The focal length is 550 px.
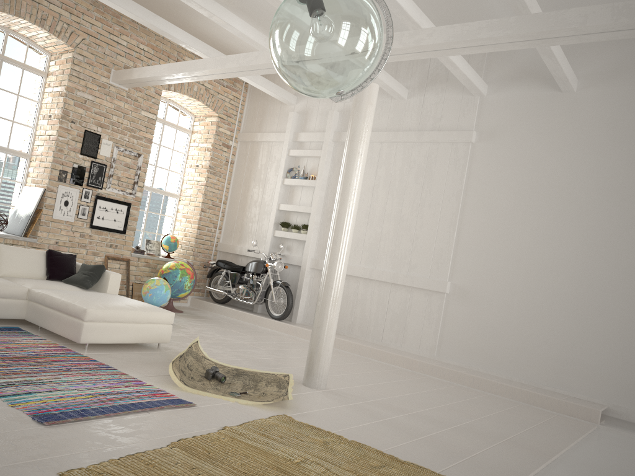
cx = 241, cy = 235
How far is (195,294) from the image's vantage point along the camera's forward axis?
35.2 ft

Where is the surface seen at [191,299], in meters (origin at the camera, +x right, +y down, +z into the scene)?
(-0.96, 1.24, 10.60)

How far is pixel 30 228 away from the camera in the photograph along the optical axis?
8.06 meters

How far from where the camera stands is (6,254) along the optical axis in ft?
21.2

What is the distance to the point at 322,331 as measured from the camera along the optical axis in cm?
546

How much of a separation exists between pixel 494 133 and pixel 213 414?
6.18m

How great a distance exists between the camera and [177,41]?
26.8 ft

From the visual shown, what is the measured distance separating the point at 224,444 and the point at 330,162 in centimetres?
697

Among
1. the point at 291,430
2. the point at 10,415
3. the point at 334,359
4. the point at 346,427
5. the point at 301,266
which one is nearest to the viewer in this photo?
the point at 10,415

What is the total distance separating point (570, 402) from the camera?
6397 millimetres

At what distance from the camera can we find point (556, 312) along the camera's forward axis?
7.13m

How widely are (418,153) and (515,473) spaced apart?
5.65 meters

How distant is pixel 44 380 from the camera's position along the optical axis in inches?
160

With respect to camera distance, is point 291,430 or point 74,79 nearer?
point 291,430

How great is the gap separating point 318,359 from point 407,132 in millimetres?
4730

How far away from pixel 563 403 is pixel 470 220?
8.91ft

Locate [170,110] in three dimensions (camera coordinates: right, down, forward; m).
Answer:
(-1.36, -2.40, 10.64)

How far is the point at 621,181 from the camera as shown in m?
6.88

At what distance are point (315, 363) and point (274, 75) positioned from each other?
6.92 metres

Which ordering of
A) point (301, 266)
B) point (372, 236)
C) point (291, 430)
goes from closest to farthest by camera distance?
1. point (291, 430)
2. point (372, 236)
3. point (301, 266)

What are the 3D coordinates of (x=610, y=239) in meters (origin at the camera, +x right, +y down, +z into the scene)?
(4.59, 0.05, 6.87)

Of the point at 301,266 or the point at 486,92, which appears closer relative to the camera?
the point at 486,92

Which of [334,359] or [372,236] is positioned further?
[372,236]
